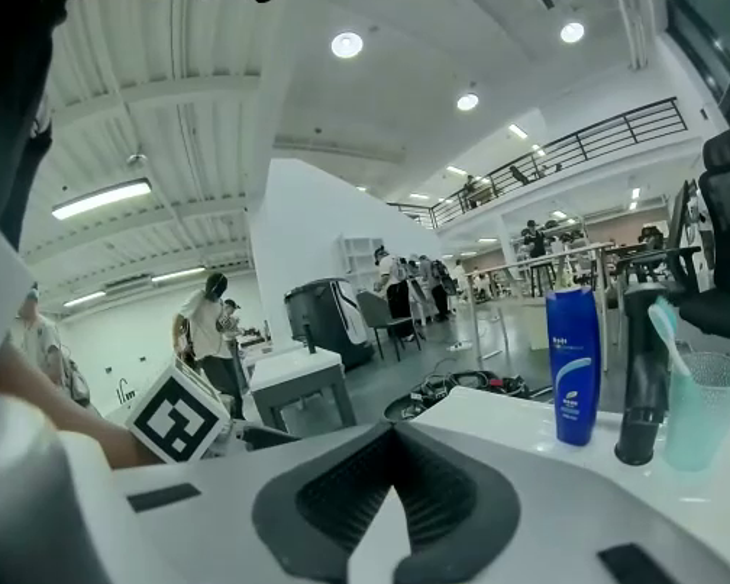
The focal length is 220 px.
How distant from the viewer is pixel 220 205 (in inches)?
105.68

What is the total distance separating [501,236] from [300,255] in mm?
4792

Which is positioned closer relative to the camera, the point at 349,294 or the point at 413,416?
the point at 413,416

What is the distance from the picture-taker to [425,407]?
93.9 cm

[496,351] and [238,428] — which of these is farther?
[496,351]

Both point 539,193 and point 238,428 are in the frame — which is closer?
point 238,428

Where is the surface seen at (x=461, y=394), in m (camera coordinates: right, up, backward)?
(0.174, -0.189, -0.347)

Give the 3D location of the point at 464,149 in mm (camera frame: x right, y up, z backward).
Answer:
(2859, 4415, -5661)

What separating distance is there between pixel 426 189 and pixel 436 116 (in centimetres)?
300.3

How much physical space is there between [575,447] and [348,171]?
776.5 centimetres

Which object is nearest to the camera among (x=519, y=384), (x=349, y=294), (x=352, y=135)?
(x=519, y=384)

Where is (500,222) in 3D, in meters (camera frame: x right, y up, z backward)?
(3.363, 1.845, -4.796)

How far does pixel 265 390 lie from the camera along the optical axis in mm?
792

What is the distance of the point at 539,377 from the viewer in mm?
1015

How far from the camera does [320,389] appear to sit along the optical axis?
0.908m

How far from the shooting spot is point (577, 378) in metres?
0.141

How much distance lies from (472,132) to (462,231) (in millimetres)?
2919

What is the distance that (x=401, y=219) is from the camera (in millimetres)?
4405

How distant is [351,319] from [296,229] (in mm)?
1577

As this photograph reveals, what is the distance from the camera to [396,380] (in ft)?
5.571

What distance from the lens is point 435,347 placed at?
2327 millimetres

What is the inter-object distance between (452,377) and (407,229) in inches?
149.49

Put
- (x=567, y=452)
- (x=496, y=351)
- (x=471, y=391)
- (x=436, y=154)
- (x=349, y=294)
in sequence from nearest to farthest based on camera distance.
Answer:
(x=567, y=452)
(x=471, y=391)
(x=496, y=351)
(x=349, y=294)
(x=436, y=154)
